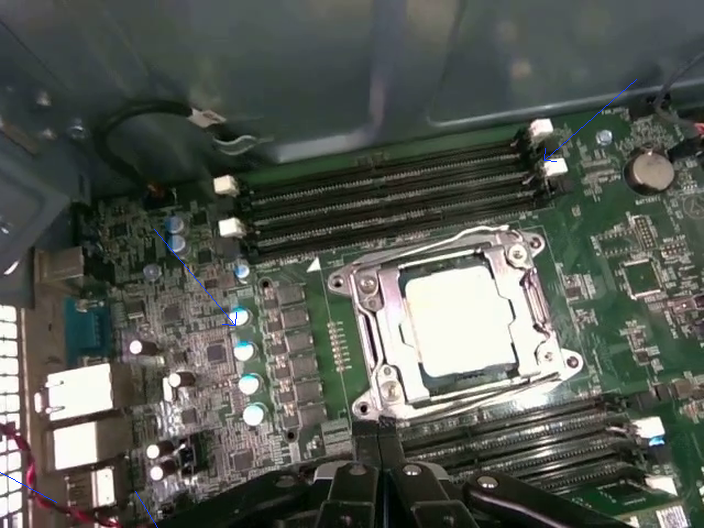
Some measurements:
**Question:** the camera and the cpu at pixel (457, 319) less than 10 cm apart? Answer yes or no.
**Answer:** No

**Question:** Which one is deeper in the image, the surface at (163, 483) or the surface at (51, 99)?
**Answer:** The surface at (163, 483)

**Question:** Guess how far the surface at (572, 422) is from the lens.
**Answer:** 18.3 cm

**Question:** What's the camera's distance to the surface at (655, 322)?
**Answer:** 19.6 cm

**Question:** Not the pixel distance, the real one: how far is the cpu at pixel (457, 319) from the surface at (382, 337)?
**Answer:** 3.3 cm

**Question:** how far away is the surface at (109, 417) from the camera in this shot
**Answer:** 16.5 cm

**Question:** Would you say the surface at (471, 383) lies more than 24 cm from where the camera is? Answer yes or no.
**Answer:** No

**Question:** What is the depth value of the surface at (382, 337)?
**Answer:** 18.7 cm

